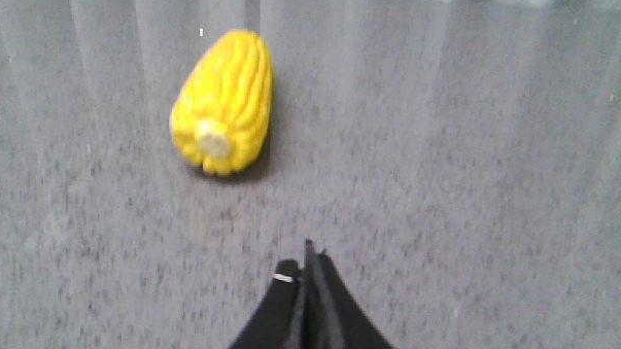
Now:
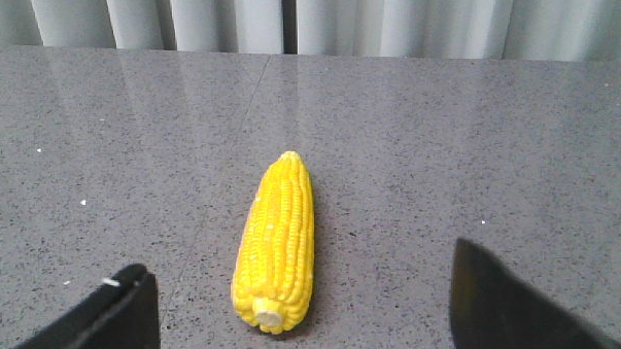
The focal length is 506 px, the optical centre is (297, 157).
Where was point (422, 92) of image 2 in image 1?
[391, 17]
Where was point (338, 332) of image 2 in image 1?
[295, 179]
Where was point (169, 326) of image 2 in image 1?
[93, 171]
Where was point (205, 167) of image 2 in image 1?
[152, 56]
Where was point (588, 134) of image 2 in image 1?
[561, 50]
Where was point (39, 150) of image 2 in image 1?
out of view
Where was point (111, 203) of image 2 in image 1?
[38, 75]
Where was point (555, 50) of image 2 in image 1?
out of view
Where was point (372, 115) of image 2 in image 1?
[338, 30]
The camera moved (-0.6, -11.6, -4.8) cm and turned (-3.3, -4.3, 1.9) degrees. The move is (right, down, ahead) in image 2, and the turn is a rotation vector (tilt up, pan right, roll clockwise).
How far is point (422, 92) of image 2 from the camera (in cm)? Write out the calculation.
Match in image 1: (391, 17)
Lens distortion: small
With the camera's turn undone = (391, 17) rotated by (3.3, 4.3, -1.9) degrees = (428, -21)
Disparity in y = -21 − 92 = -113 px
Pixels from centre = -21 − 157 = -178 px
Depth = (focal length × move down − pixels from centre × move ahead) / disparity = (506 × (-11.6) − (-178) × (-4.8)) / (-113) = (-5869.6 − 854.4) / (-113) = -6724 / (-113) = 59.5 cm
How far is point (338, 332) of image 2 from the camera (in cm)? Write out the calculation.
Match in image 1: (295, 179)
Lens distortion: small
With the camera's turn undone = (295, 179) rotated by (3.3, 4.3, -1.9) degrees = (333, 149)
Disparity in y = 149 − 332 = -183 px
Pixels from centre = 149 − 157 = -8 px
Depth = (focal length × move down − pixels from centre × move ahead) / disparity = (506 × (-11.6) − (-8) × (-4.8)) / (-183) = (-5869.6 − 38.4) / (-183) = -5908 / (-183) = 32.3 cm
